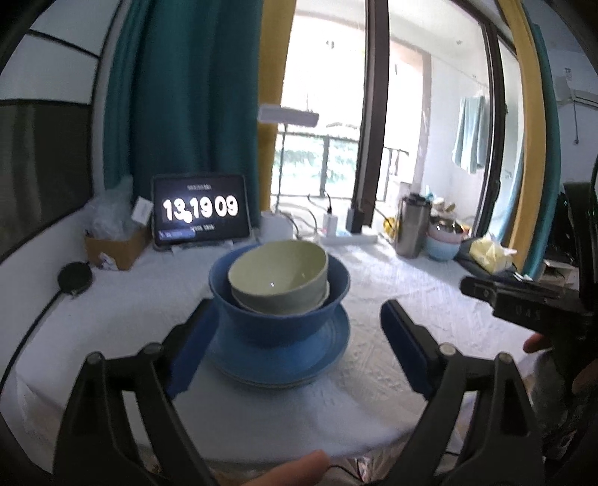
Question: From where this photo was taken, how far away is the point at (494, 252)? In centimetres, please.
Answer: Roughly 45.3 cm.

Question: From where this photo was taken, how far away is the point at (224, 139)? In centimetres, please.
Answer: Roughly 52.4 cm.

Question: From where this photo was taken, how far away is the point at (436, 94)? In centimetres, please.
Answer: Roughly 184.5 cm.

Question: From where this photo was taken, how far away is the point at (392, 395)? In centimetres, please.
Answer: Roughly 21.3 cm.

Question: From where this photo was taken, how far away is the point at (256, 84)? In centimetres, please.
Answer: Roughly 45.3 cm.

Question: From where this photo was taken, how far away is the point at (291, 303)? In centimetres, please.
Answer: Roughly 22.4 cm.

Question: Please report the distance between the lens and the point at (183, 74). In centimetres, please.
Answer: Roughly 41.0 cm from the viewpoint.

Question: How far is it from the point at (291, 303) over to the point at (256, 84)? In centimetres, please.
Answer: Around 50.4 cm, point to point.

